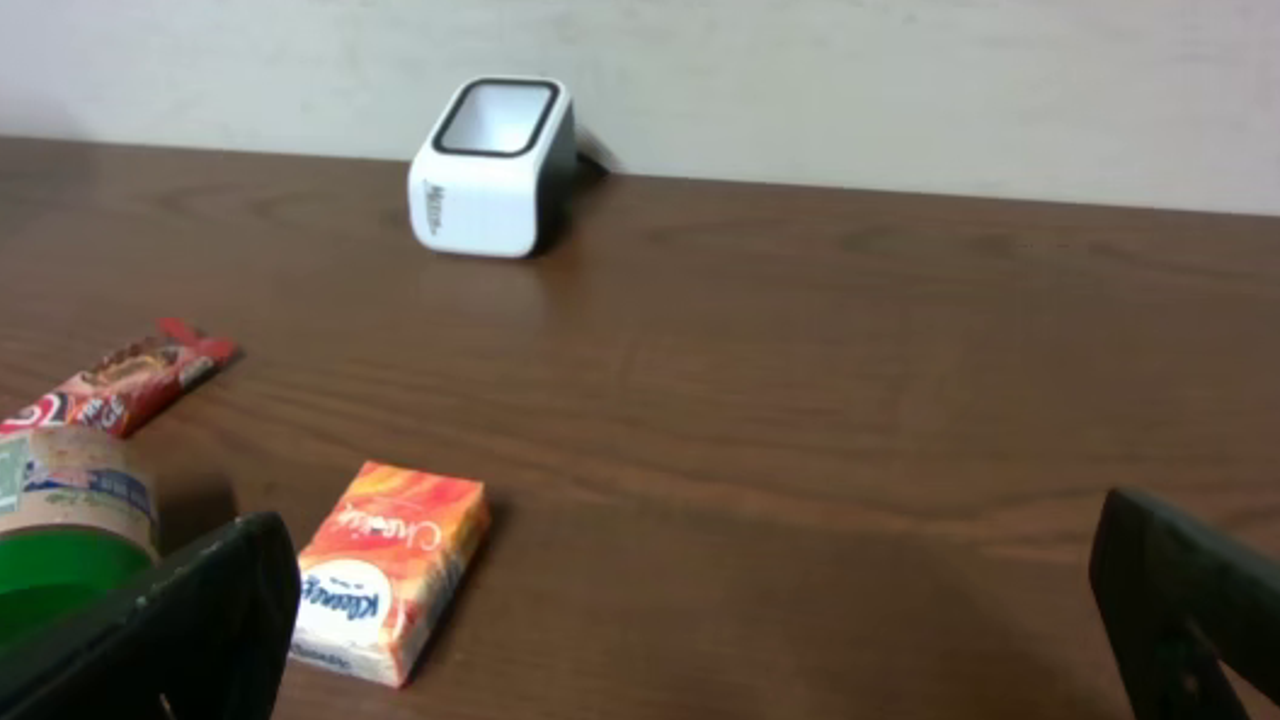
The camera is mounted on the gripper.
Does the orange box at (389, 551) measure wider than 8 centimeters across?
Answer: No
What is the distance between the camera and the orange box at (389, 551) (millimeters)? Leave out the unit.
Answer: 273
